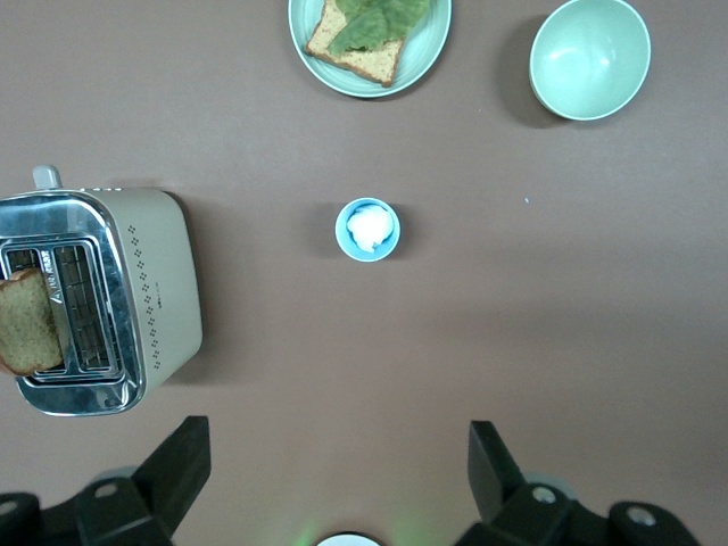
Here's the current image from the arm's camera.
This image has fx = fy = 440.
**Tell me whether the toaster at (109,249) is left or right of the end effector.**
Left

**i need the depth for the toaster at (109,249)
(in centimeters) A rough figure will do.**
~46 cm

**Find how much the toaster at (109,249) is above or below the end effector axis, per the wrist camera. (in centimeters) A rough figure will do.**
7 cm up

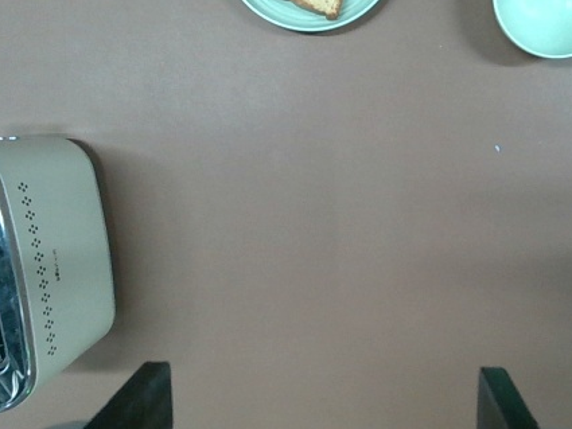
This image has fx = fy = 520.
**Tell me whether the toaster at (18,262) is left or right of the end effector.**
Left

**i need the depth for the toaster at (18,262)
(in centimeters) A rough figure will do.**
~46 cm

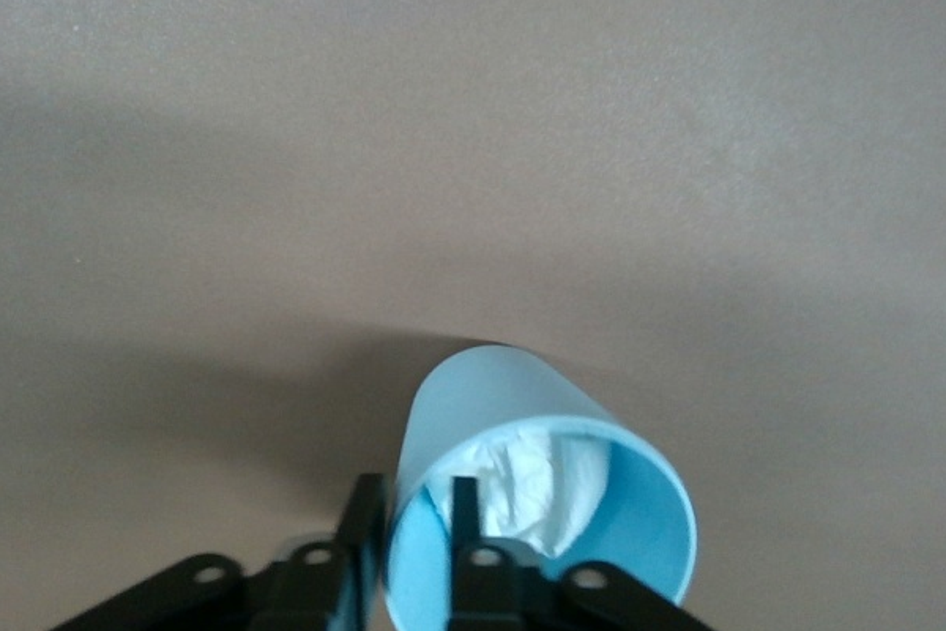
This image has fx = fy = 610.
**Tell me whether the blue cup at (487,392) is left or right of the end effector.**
Right

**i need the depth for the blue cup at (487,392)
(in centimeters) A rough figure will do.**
~17 cm

